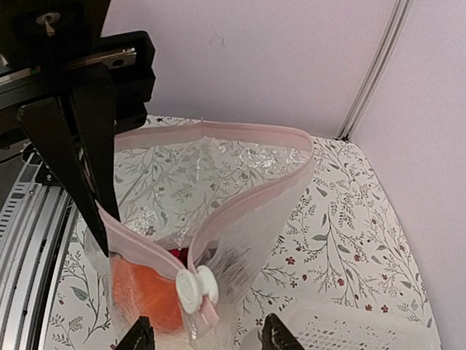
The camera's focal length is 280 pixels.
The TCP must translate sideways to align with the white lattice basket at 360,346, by 258 mm right.
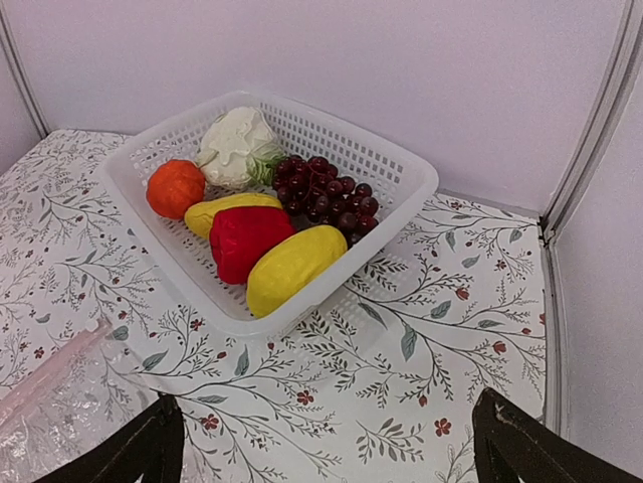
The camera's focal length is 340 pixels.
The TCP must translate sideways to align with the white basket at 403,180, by 87 mm right.
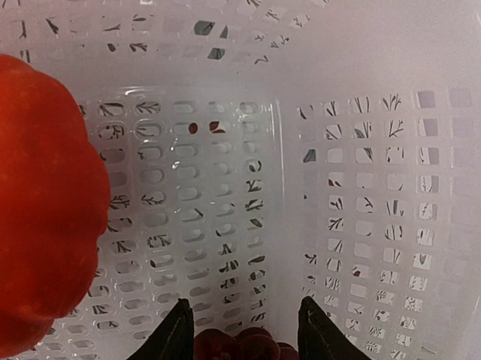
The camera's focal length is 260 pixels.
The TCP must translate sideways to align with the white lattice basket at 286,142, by 22 mm right.
